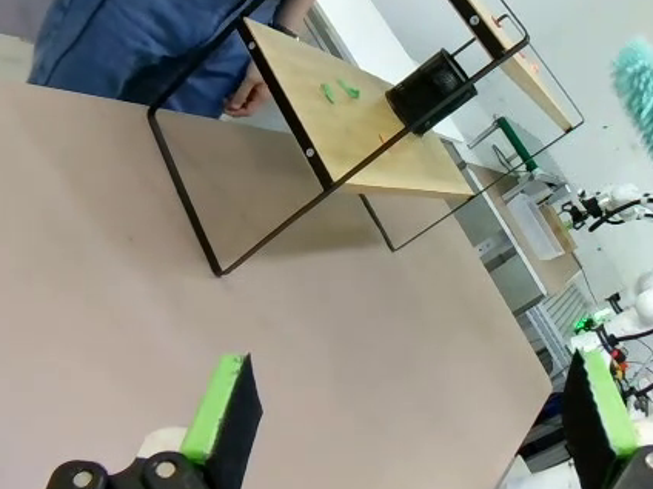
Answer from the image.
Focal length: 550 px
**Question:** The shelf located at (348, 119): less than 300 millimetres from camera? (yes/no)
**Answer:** no

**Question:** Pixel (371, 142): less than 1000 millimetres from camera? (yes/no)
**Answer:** yes

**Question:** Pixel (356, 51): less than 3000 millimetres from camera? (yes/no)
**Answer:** yes

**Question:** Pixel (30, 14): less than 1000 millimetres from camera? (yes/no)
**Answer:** no

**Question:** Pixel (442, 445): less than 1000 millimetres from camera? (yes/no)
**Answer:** yes

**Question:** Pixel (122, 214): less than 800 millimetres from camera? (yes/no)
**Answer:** yes

